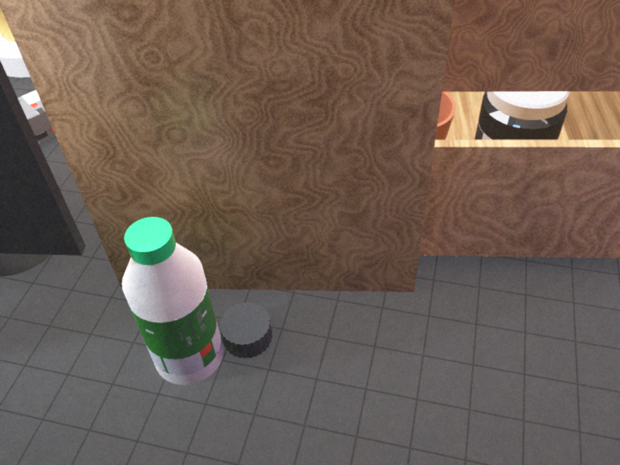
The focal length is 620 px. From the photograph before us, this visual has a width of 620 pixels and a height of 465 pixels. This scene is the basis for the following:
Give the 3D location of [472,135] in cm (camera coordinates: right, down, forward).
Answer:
(16.7, -10.0, 64.3)

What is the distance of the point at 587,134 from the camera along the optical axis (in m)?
0.581

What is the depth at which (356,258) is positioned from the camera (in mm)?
505

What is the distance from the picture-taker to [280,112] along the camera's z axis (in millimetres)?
402

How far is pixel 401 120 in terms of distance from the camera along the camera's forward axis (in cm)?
40.2

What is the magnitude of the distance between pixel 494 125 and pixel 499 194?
0.069m

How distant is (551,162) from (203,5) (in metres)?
0.270

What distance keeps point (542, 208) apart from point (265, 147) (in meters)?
0.228

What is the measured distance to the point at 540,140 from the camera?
45.1 centimetres

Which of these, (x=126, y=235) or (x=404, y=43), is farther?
(x=126, y=235)

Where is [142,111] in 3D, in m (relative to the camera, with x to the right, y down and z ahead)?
(-0.110, -0.079, 0.407)

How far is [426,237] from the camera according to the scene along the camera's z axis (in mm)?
523

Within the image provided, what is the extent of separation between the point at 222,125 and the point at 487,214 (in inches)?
8.88

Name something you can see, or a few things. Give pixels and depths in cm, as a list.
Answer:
- cap (246, 330): 49.1 cm
- bottle (171, 303): 41.0 cm

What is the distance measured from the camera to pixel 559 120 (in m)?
0.506

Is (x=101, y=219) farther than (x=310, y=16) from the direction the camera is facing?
Yes

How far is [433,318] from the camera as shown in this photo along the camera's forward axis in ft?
1.691

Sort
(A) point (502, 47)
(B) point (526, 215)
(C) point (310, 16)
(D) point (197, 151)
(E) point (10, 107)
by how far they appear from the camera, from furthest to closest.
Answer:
(B) point (526, 215) → (D) point (197, 151) → (A) point (502, 47) → (C) point (310, 16) → (E) point (10, 107)
